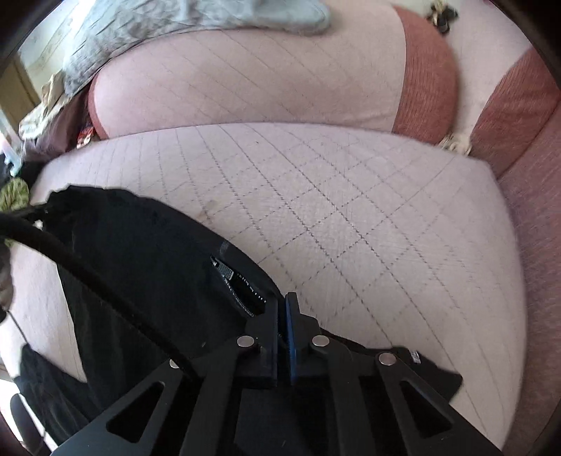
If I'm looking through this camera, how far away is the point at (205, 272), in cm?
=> 15.3 cm.
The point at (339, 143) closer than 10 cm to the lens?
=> No.
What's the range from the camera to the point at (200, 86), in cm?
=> 28.9 cm.
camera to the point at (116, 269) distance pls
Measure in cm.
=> 16.7 cm.
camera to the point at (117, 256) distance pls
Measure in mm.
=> 171 mm.
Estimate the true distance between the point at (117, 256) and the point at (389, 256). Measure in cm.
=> 25.3 cm.
